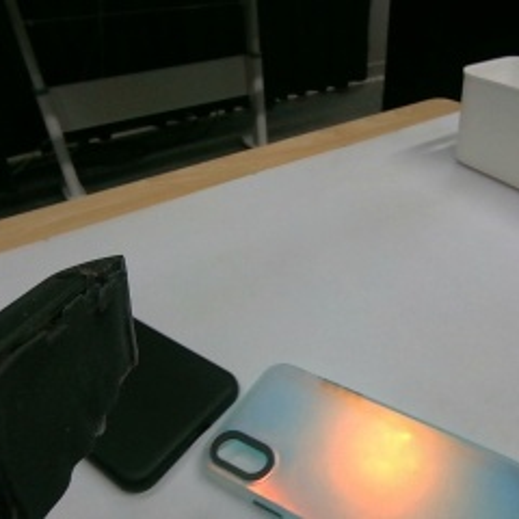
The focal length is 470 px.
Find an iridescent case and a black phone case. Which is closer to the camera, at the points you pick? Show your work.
Iridescent case: pixel (321, 455), depth ≈ 22.5 cm
Black phone case: pixel (178, 392), depth ≈ 25.2 cm
Comparison: 22.5 < 25.2
Answer: iridescent case
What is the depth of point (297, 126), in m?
2.29
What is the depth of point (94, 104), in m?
1.57
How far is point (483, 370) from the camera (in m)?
0.28
